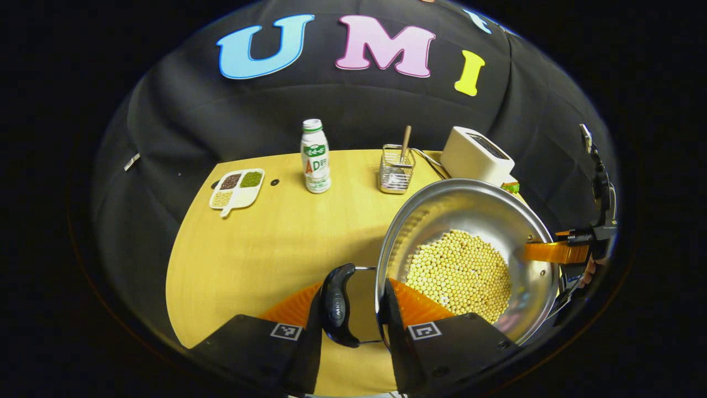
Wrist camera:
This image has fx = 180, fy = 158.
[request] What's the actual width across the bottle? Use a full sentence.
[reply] The span of the bottle from edge to edge is 5.9 cm.
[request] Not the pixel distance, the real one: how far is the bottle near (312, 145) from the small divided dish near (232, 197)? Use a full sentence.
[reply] The straight-line distance between the bottle near (312, 145) and the small divided dish near (232, 197) is 27.4 cm.
